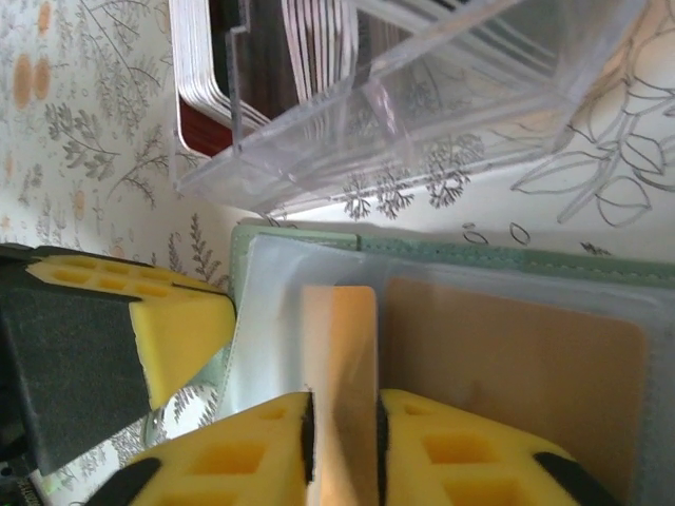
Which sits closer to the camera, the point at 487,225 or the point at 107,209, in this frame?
the point at 487,225
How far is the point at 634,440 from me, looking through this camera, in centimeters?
7.7 centimeters, roughly.
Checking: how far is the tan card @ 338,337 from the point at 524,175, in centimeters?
It's about 5.6 centimeters.
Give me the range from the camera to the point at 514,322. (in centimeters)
Roughly 8.9 centimeters.
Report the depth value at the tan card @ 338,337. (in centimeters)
I'd estimate 9.1 centimeters.
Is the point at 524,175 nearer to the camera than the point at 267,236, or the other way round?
the point at 524,175
